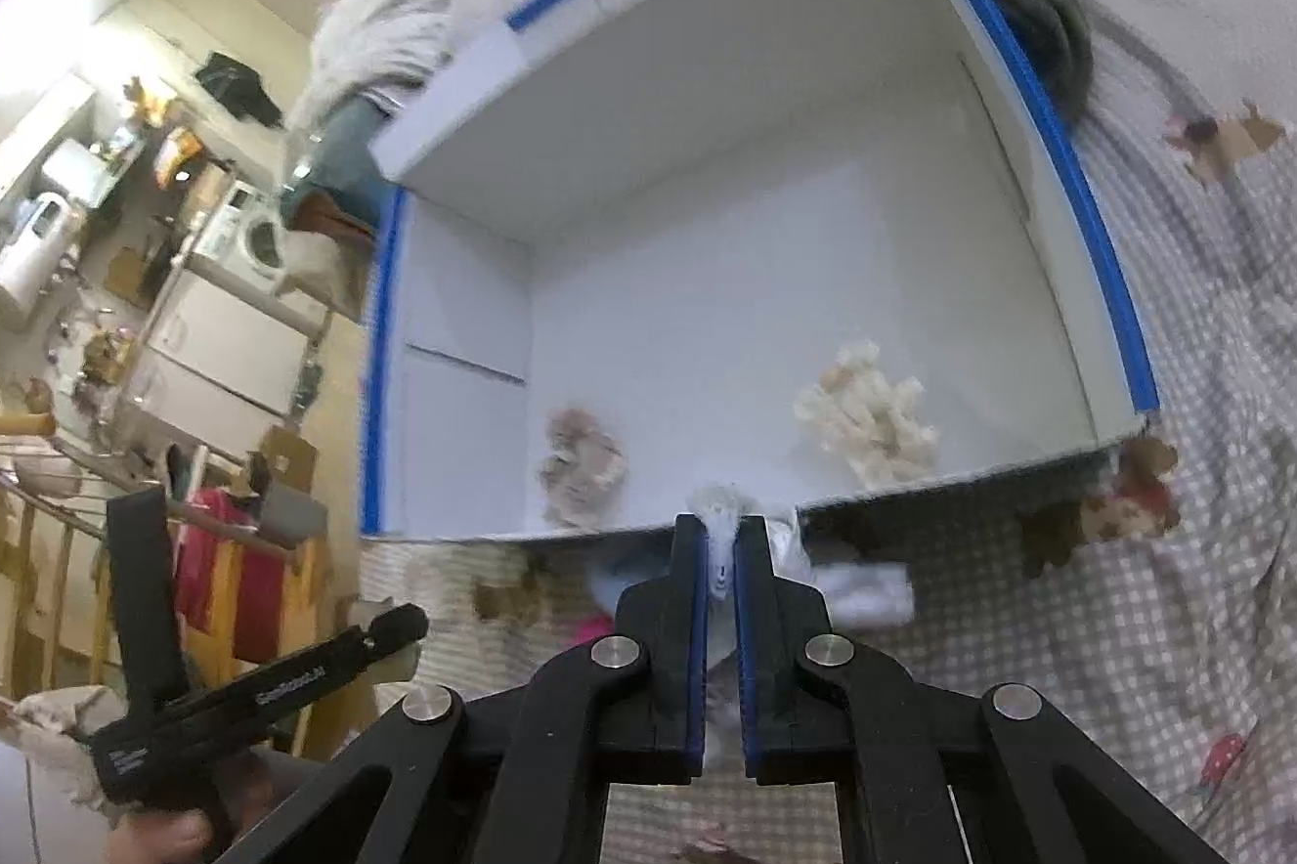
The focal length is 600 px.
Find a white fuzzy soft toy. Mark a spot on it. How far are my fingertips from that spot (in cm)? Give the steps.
Where the fingertips would meet: at (724, 547), depth: about 12.9 cm
White fuzzy soft toy: at (862, 416), depth: about 23.5 cm
Ahead = object depth - fingertip depth = 23.5 - 12.9 = 10.6 cm
Right of the fingertips: about 5.6 cm
Down from the fingertips: about -2.3 cm
Straight-line distance = sqrt(ahead^2 + right^2 + down^2) = sqrt(10.6^2 + 5.6^2 + (-2.3)^2) = 12.2 cm
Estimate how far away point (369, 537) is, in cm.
26.6
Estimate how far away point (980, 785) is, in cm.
6.0
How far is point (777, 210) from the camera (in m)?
0.31
